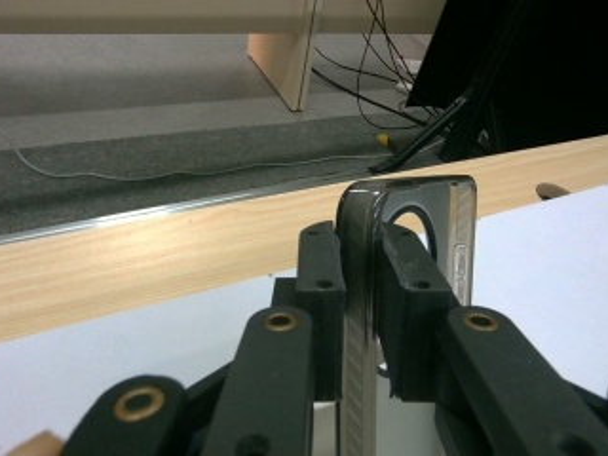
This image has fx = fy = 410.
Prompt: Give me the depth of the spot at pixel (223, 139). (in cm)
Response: 154.3 cm.

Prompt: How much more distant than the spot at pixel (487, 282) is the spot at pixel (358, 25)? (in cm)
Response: 123.6 cm.

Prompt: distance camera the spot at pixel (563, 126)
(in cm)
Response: 119.8 cm.

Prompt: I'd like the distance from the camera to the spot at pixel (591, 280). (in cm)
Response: 33.3 cm.

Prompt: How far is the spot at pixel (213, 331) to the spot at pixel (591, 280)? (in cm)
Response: 30.7 cm.

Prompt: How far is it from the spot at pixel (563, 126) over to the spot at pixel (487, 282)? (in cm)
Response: 114.2 cm.

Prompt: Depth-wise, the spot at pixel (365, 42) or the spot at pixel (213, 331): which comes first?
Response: The spot at pixel (213, 331).

